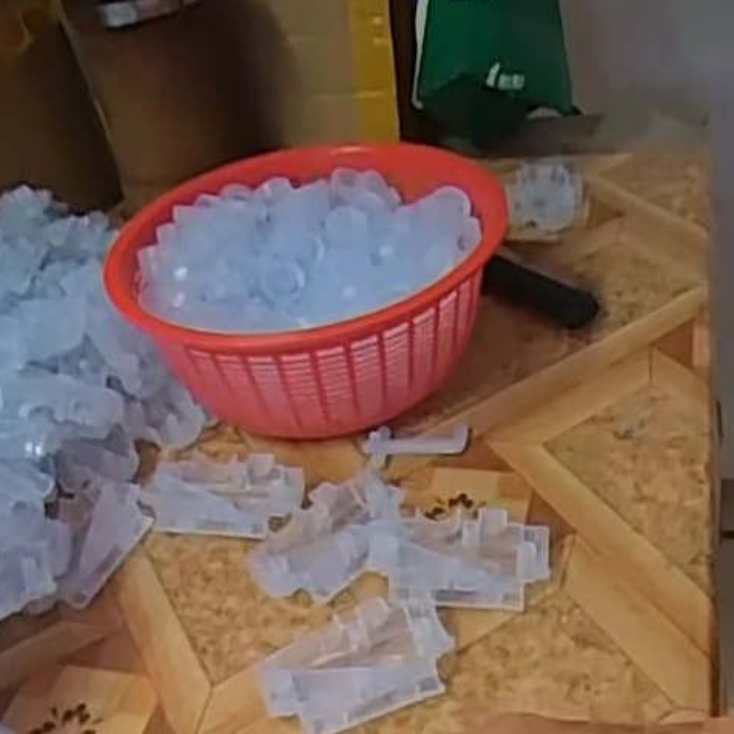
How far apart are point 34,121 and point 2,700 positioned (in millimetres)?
485

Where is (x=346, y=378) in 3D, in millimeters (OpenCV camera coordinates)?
(-9, 5, 470)

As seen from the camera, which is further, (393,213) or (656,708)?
(393,213)

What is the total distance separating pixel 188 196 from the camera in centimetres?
58.4

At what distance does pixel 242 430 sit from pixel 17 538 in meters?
0.14

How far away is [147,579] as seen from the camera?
0.44 m

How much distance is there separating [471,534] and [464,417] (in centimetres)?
9.7

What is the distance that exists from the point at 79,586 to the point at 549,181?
1.405 feet

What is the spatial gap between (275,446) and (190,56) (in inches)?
12.69

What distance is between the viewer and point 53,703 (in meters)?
0.39

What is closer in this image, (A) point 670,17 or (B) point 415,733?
(B) point 415,733

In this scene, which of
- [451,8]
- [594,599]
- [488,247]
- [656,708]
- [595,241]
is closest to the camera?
[656,708]

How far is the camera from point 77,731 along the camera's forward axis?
38.0cm

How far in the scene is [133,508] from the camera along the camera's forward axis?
46.8 cm

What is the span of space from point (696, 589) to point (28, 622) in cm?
26.6

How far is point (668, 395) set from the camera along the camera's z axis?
495 mm

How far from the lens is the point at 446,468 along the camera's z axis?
18.71 inches

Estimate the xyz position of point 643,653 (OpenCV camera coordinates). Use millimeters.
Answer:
(98, 101, 371)

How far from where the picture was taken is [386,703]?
365mm

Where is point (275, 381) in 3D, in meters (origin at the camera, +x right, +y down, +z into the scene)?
(-0.041, 0.007, 0.466)

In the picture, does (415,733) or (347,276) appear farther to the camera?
(347,276)

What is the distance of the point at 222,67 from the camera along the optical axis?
2.400ft

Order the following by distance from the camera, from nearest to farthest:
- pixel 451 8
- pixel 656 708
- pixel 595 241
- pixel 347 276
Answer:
pixel 656 708 < pixel 347 276 < pixel 595 241 < pixel 451 8
